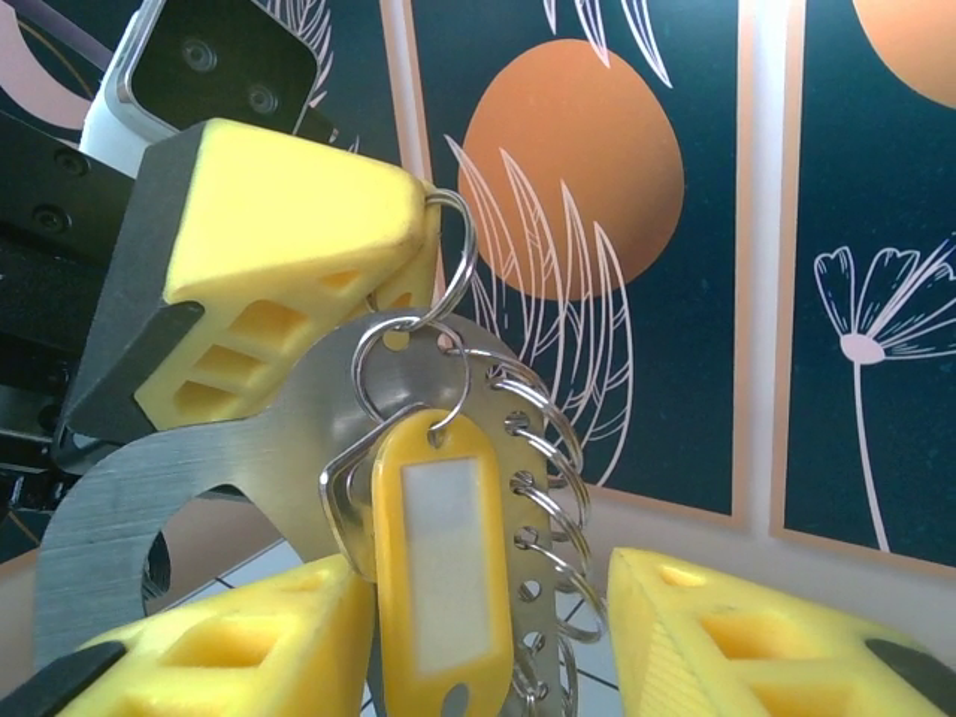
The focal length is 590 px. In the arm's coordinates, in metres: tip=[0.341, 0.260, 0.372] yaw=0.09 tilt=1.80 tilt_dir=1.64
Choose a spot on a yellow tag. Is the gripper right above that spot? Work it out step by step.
Yellow tag: at (436, 575)
Spot straight below the gripper: (490, 582)
Error right in the image ~ -0.007 m
Error up in the image ~ -0.008 m
Image right, in the arm's axes = (cos(yaw), sin(yaw)) = (cos(0.09), sin(0.09)) = (0.996, 0.090)
Image up, in the arm's axes = (-sin(yaw), cos(yaw)) = (-0.090, 0.996)
Move = error right * image right + error up * image up = -0.007 * (0.996, 0.090) + (-0.008) * (-0.090, 0.996) = (-0.006, -0.009) m
New position = tip + move = (0.341, 0.260) + (-0.006, -0.009) = (0.335, 0.251) m
Distance to move = sqrt((-0.006)**2 + (-0.009)**2) = 0.011 m
Lined up (within 0.02 m)? 0.011 < 0.02, so yes
